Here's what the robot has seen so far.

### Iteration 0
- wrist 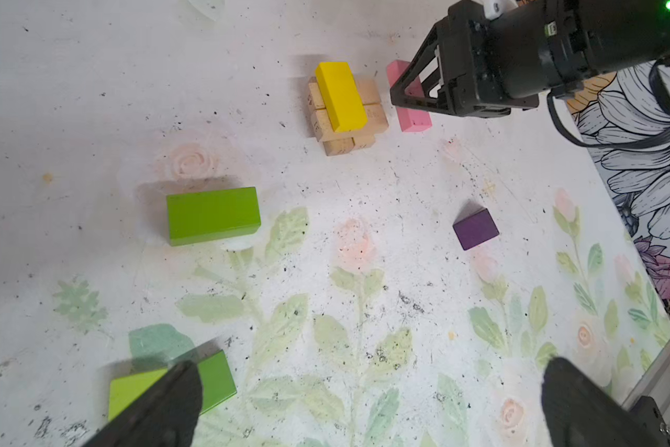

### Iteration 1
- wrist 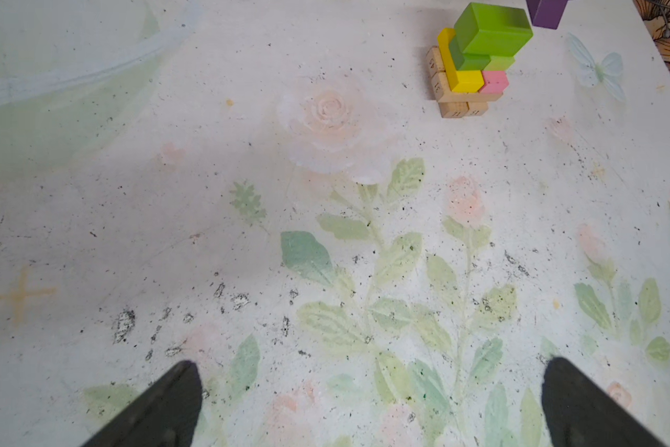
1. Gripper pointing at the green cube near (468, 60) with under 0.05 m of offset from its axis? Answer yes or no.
No
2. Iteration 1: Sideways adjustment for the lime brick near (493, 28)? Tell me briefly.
Maybe 0.11 m right.
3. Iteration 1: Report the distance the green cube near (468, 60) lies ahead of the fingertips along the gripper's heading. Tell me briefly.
0.28 m forward.
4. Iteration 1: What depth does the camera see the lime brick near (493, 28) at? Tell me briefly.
About 0.31 m.
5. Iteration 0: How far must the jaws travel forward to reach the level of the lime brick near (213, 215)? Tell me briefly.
The lime brick near (213, 215): 0.16 m.
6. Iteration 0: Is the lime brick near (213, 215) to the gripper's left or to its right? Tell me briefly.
Left for the lime brick near (213, 215).
